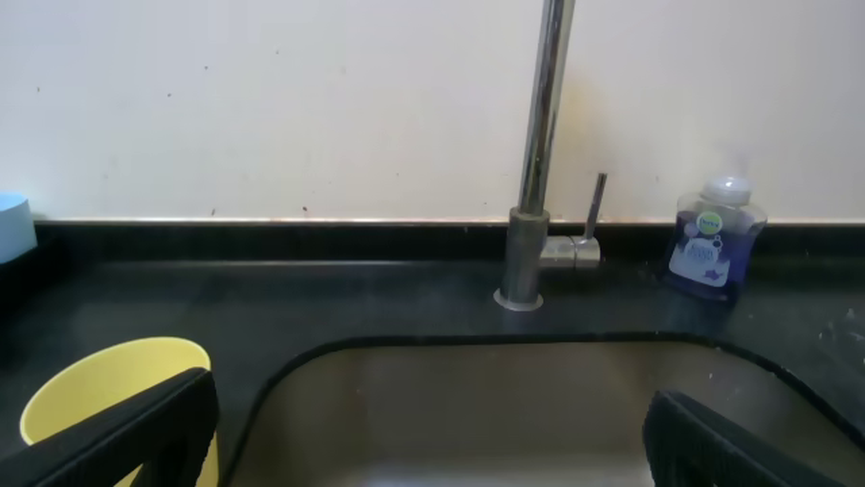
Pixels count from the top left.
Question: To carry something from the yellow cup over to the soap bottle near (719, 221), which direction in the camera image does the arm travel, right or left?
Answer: right

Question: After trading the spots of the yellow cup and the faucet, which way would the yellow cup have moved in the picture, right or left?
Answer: right

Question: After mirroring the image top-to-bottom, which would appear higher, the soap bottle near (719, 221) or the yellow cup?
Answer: the yellow cup

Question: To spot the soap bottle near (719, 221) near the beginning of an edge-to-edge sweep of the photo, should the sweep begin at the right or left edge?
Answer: right

